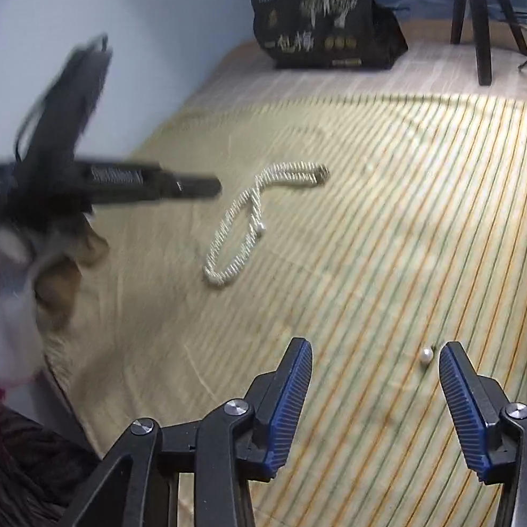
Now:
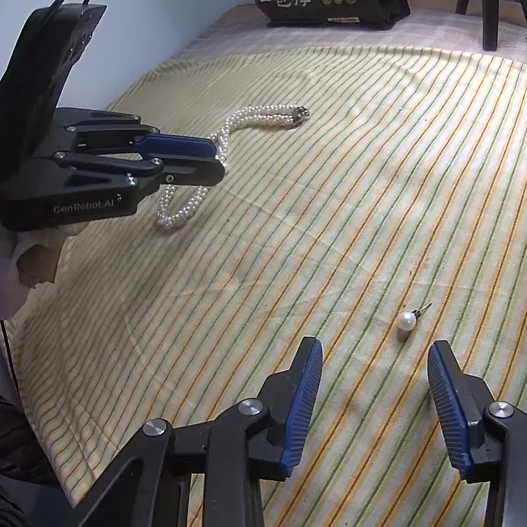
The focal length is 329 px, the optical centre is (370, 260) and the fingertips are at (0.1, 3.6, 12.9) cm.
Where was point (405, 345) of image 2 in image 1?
[426, 373]
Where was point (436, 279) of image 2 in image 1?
[447, 320]
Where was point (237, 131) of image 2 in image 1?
[266, 190]
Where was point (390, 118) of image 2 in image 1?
[401, 174]
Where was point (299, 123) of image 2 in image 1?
[322, 182]
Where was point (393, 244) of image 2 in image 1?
[412, 293]
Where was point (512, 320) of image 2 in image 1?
[506, 348]
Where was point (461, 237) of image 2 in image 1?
[465, 283]
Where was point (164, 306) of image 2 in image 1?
[226, 353]
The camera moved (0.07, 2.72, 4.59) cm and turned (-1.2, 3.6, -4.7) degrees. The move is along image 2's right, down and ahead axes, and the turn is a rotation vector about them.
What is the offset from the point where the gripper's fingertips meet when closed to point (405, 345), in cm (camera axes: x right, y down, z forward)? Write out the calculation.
Match in image 1: (426, 373)
Lens distortion: too large to triangulate
Depth by eye ≈ 14.2 cm
Right of the camera = (x - centre x) × depth / focal length = (405 - 370) × 14.2 / 329 = 1.5 cm
Down from the camera = (y - centre y) × depth / focal length = (345 - 260) × 14.2 / 329 = 3.7 cm
Offset = (right, down, depth) - fingertips = (1.5, 3.7, 14.2) - (0.1, 3.6, 12.9) = (1.4, 0.1, 1.3) cm
Is that point where the fingertips would close? maybe
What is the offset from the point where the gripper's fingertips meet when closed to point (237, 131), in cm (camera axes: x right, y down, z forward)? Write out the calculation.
Match in image 1: (266, 190)
Lens distortion: too large to triangulate
Depth by eye ≈ 25.2 cm
Right of the camera ≈ -11.6 cm
Down from the camera ≈ -11.2 cm
Offset = (right, down, depth) - fingertips = (-11.6, -11.2, 25.2) - (0.1, 3.6, 12.9) = (-11.7, -14.8, 12.3) cm
Is that point where the fingertips would close? no
